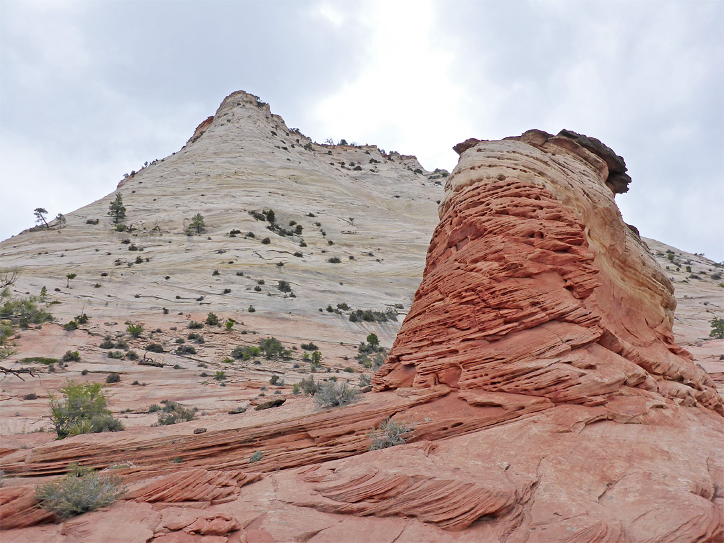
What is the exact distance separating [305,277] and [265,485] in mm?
29592

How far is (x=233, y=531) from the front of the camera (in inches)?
203

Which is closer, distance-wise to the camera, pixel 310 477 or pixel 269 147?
pixel 310 477

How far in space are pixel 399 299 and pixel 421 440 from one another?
27.9 metres

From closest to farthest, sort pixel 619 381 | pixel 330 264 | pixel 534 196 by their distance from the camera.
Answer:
pixel 619 381
pixel 534 196
pixel 330 264

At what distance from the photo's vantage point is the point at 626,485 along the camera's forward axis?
5516 millimetres

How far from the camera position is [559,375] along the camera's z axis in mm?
7625

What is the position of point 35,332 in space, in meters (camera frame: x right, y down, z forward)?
(-15.36, 2.85, 21.12)

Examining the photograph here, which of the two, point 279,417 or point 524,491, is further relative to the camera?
point 279,417

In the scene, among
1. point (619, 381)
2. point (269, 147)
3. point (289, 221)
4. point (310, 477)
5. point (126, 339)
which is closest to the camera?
point (310, 477)

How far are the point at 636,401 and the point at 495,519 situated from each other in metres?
3.96

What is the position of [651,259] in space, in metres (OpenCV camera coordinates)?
(8.78, -0.36, 13.62)

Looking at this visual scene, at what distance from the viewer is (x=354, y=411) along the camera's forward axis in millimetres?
8219

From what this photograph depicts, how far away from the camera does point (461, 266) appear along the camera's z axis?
9.92m

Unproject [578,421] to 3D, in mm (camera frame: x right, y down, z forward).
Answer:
(3368, 2327, 6980)

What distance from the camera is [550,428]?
6.90 metres

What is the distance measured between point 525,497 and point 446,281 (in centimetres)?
516

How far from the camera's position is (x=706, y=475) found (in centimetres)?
564

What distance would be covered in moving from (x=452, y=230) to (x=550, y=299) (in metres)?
3.15

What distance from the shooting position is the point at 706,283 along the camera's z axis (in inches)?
1772

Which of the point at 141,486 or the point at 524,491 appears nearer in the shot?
the point at 524,491

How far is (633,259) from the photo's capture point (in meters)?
12.5

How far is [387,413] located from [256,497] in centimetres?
279
